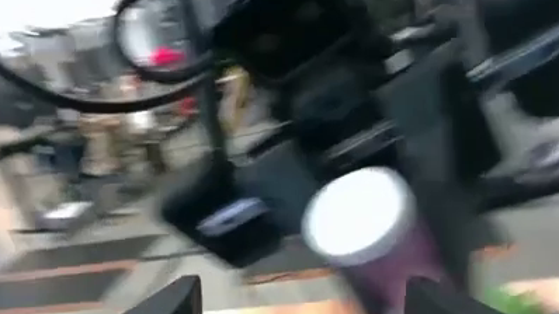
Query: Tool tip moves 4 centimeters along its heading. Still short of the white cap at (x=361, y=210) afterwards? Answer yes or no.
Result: no
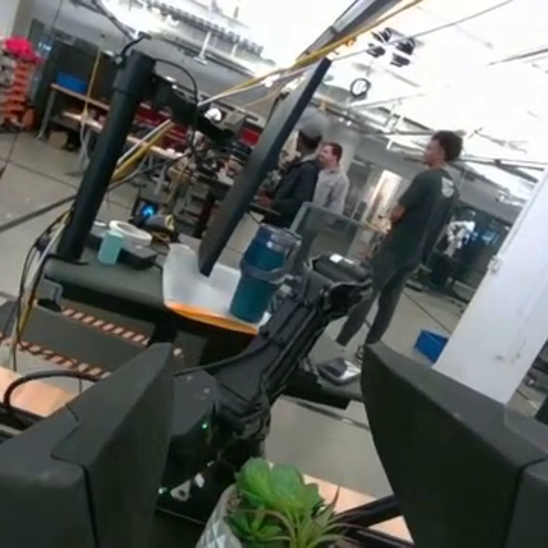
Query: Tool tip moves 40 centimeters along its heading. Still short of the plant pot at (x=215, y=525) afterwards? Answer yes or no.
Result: no
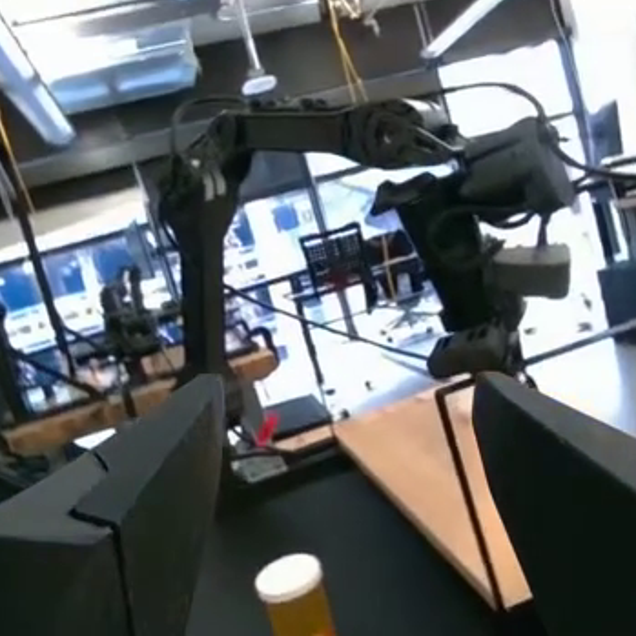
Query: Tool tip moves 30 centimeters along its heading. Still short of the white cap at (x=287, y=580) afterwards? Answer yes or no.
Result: no
